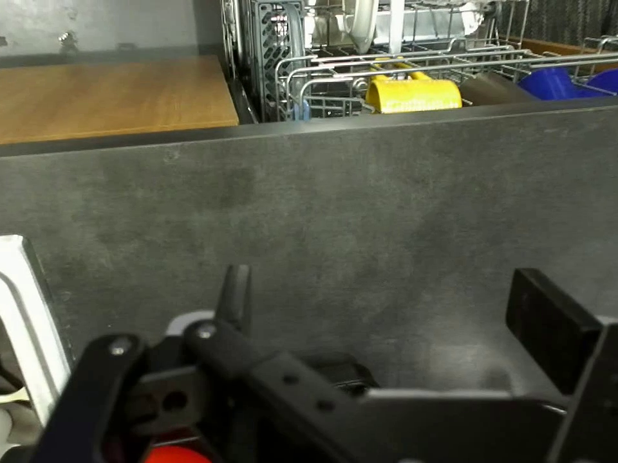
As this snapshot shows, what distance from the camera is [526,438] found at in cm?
8.5

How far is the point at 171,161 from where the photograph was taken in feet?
1.17

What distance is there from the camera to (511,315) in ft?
0.53

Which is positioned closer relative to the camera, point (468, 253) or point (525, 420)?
point (525, 420)

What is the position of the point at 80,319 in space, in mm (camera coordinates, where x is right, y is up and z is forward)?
(-196, -75, 399)

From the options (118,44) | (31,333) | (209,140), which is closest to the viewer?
(209,140)

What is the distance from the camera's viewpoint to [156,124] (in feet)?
1.62

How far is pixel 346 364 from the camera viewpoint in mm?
472

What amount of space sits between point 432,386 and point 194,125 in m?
0.39

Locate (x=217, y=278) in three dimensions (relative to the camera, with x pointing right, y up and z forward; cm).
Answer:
(-8.0, -4.1, 41.0)

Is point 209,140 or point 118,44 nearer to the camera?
point 209,140

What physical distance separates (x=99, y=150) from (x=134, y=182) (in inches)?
1.33

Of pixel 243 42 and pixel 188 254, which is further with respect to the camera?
pixel 243 42

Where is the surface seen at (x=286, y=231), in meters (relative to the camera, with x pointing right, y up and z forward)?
(-0.019, 0.000, 0.404)

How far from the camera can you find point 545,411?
93 mm

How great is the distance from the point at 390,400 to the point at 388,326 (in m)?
0.39

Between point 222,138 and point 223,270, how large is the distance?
0.12m

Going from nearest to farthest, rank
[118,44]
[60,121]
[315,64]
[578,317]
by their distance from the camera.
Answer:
[578,317], [60,121], [315,64], [118,44]

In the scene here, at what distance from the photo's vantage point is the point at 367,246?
0.43 m

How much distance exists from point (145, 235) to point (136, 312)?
0.253 feet

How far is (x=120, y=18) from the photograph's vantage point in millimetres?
1039

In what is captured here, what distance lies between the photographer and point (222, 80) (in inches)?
28.82

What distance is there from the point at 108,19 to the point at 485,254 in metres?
0.98
